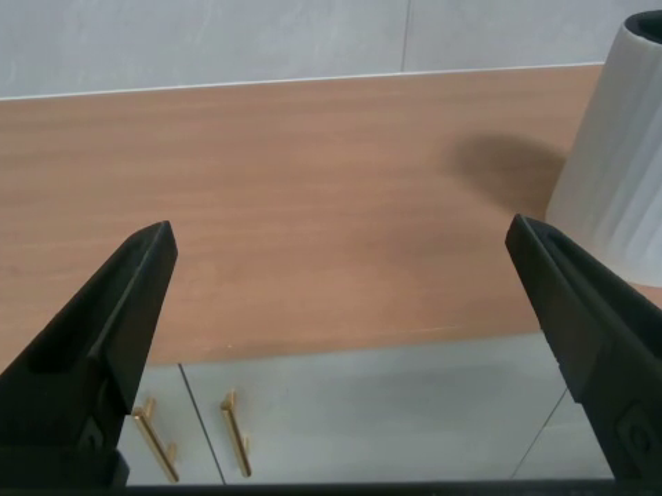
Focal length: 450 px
Relative to the camera, pixel (442, 285) sits at a depth of 40.4 cm.
The straight-line distance between pixel (218, 239) and pixel (501, 313) is 27.4 cm.
Relative to the camera, pixel (399, 167) sits at a depth of 56.7 cm.
A string stretched from pixel (610, 240) to pixel (442, 285) would measure 15.1 cm.
The scene depth at pixel (218, 239) is 45.4 cm.
Between pixel (610, 240) and pixel (317, 456), the nearer to the camera turns out to be pixel (610, 240).
